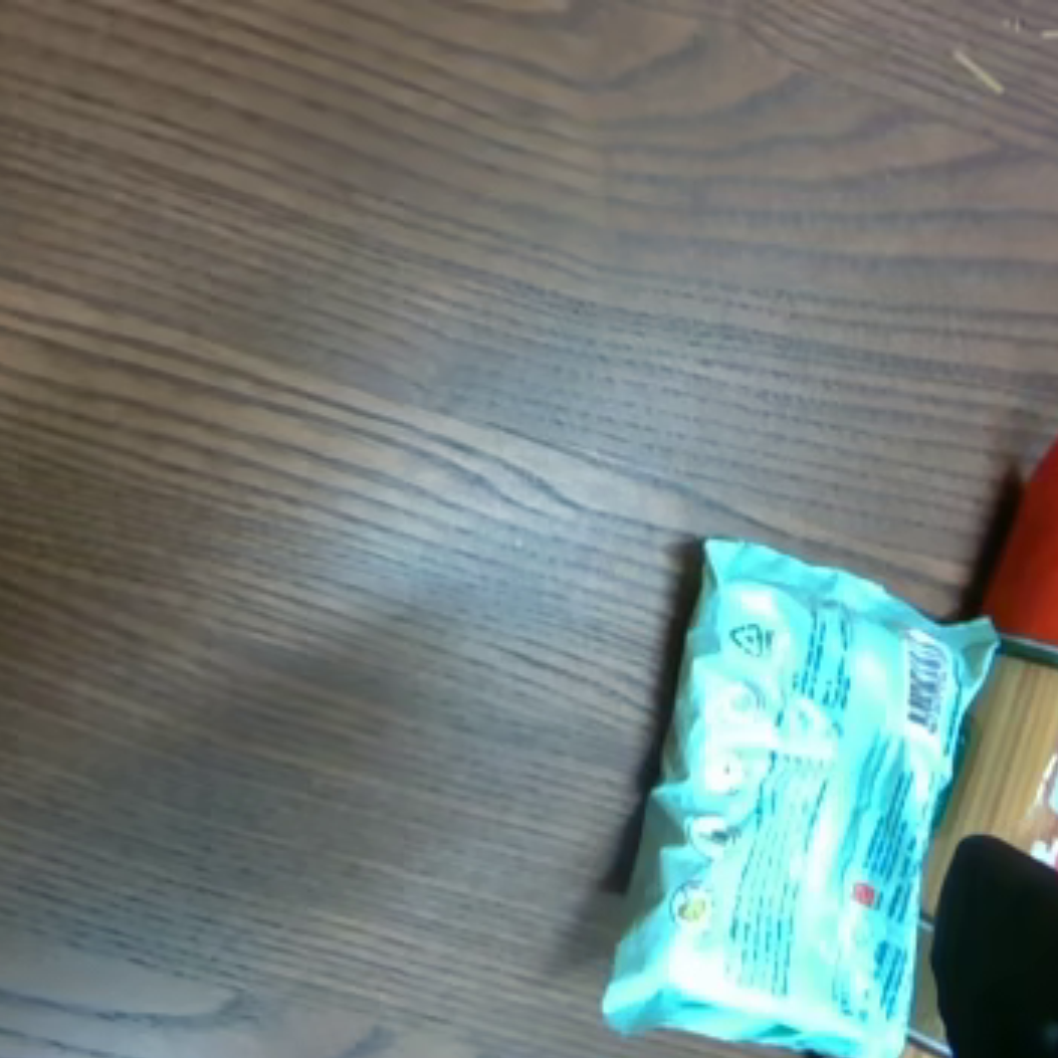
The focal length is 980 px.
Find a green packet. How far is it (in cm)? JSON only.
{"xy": [830, 682], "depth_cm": 25.0}
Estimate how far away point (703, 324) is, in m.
0.272
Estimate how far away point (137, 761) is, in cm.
25.9
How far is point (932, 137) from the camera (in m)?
0.278
